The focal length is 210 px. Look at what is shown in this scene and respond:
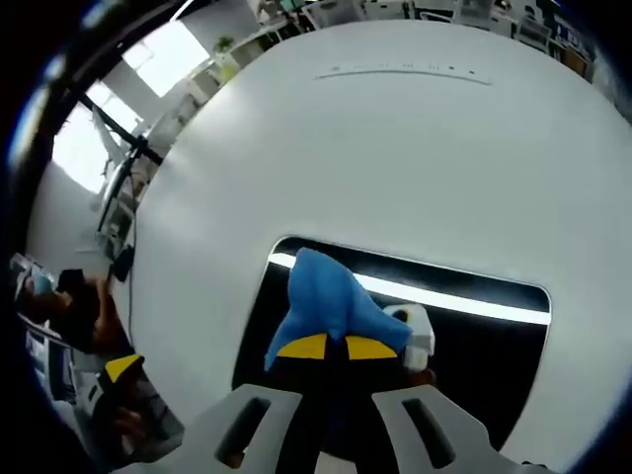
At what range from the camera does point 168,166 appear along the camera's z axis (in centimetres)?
39.3

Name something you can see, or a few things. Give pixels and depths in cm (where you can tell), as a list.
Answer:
- dark mirror (484, 345)
- blue cloth (325, 295): 11.6 cm

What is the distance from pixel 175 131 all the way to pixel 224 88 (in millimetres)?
4111

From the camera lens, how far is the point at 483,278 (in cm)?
11.0

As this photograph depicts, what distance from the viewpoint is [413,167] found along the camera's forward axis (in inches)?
6.46

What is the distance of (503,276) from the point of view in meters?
0.108

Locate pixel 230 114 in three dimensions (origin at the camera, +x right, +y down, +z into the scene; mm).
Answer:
(-209, -276, 352)

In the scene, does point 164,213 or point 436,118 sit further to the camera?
point 164,213

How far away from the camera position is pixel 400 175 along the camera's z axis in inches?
6.51

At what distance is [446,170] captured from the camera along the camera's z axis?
0.152 metres

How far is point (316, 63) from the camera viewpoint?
12.91 inches

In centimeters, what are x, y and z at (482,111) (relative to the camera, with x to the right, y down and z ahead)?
(18.6, -15.7, 16.0)

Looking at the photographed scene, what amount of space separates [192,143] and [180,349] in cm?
43.6

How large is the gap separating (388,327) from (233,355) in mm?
142

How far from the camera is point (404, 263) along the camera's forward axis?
0.439ft

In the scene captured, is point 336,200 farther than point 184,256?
No

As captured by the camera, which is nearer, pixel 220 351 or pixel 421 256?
pixel 421 256

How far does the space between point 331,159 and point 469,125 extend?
15.9 cm
